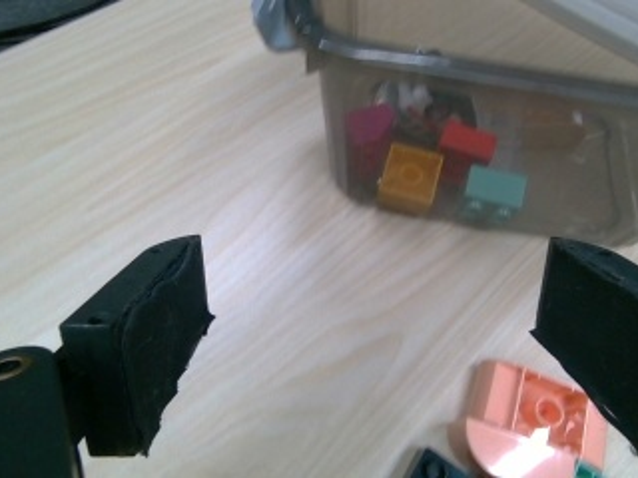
what's the real distance pixel <573, 224> to the salmon brick at <533, 419>
0.111 metres

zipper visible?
no

